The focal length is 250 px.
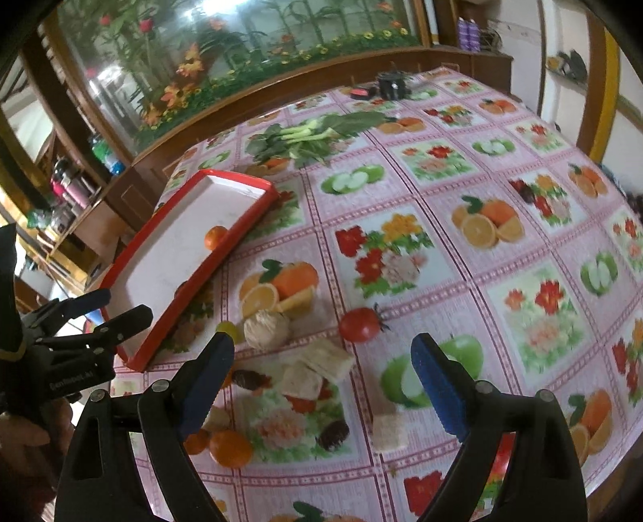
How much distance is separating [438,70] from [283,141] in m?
0.517

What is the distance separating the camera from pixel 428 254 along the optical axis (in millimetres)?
222

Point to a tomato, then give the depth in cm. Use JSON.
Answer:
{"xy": [359, 325], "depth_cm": 17.9}

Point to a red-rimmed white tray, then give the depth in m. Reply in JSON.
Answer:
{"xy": [180, 233], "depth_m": 0.342}

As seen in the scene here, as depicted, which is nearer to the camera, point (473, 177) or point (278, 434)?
point (278, 434)

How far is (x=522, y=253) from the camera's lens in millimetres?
190

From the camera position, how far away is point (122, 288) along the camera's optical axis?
1.006 ft

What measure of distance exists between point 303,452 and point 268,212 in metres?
0.277

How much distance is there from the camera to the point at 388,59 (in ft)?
3.143

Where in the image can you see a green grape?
(230, 329)

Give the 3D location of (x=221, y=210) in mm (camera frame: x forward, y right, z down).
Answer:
(346, -150, -77)

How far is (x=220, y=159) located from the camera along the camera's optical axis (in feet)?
1.546

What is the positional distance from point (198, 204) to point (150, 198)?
117.9 cm

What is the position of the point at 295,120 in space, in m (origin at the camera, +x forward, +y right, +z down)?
(0.479, -0.056, -0.306)

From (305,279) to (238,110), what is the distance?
3.809ft

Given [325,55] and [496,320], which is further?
[325,55]

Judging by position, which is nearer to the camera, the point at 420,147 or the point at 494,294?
the point at 494,294

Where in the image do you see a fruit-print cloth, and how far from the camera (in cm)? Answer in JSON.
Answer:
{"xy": [443, 199], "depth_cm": 25.4}

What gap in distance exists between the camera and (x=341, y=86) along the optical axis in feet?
3.451

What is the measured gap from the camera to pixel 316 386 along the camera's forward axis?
0.541 feet

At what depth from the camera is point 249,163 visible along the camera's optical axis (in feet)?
1.375
